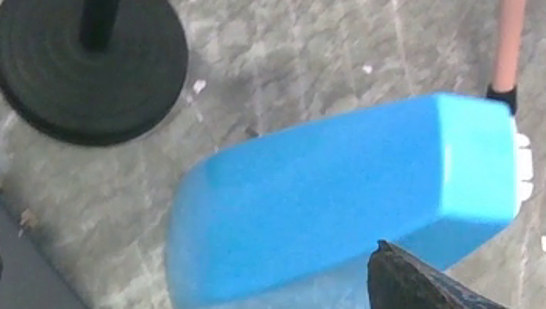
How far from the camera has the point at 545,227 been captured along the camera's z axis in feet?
1.472

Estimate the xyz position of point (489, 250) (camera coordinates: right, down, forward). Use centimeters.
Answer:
(13.3, 6.0, 42.9)

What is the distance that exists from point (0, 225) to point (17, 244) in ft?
0.038

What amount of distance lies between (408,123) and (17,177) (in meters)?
0.222

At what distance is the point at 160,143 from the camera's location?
1.233 ft

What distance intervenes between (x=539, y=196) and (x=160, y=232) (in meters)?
0.252

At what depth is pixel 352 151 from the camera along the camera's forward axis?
9.02 inches

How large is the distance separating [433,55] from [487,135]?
0.865 ft

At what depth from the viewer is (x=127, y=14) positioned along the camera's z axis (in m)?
0.371

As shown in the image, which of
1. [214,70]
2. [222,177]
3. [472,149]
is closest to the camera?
[472,149]

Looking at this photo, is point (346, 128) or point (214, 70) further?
point (214, 70)

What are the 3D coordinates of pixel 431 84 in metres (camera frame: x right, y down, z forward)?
(0.102, -0.045, 0.450)

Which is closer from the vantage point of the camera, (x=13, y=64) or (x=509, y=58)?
(x=13, y=64)

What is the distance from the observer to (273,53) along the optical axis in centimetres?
41.6

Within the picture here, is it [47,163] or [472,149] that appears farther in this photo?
[47,163]

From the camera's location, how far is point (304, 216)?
0.803 ft

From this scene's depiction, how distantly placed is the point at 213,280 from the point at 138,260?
0.227 feet

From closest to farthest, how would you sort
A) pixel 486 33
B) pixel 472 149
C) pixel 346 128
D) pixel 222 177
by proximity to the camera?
pixel 472 149 < pixel 346 128 < pixel 222 177 < pixel 486 33

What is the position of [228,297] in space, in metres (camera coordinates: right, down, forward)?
(-0.020, 0.063, 0.292)

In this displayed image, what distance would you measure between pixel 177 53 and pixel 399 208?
212 millimetres

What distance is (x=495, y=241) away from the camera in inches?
17.05

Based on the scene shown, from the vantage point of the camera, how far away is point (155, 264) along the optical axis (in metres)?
0.356

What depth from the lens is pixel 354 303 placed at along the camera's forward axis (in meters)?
0.290
